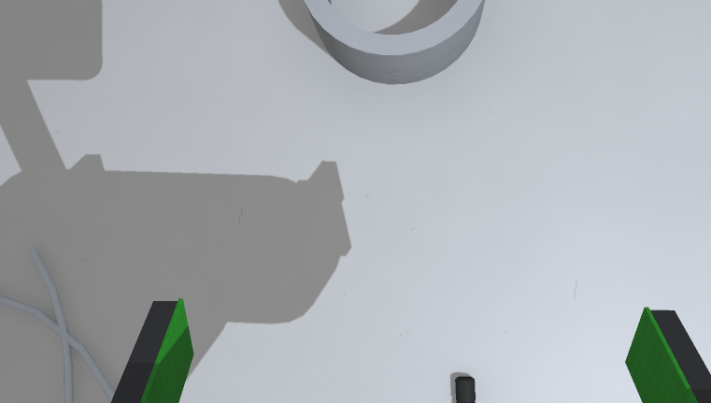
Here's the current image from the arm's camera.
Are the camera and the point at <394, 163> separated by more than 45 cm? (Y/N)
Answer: N
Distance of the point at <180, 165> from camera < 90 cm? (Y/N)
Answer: Y
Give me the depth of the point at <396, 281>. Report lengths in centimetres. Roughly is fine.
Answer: 34 cm
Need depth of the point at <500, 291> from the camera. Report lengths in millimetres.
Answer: 337 mm
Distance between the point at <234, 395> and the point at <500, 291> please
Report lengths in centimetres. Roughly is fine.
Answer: 15 cm
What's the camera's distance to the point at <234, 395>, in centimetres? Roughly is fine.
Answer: 35 cm
